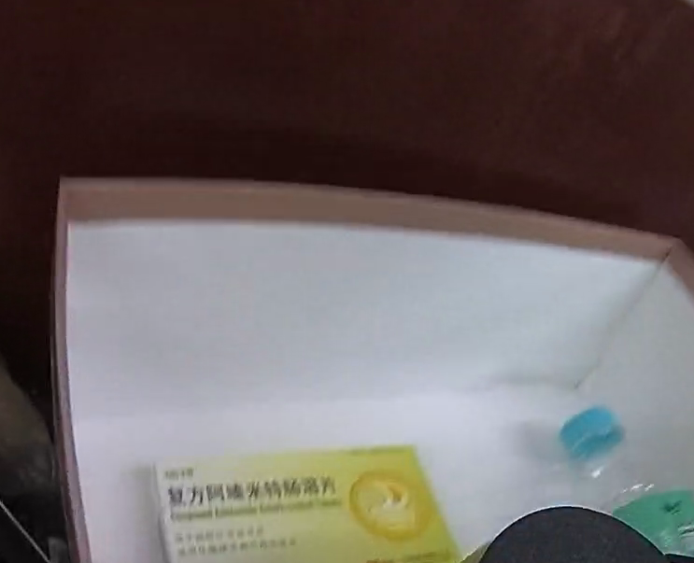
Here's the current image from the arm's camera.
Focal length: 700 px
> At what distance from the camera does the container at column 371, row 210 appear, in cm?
26.6 cm.
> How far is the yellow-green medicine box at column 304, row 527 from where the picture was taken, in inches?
10.1 in.
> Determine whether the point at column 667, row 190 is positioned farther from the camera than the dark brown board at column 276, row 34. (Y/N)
Y.
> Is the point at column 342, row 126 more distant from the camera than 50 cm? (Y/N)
N.
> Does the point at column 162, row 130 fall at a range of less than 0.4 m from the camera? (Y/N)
Y.
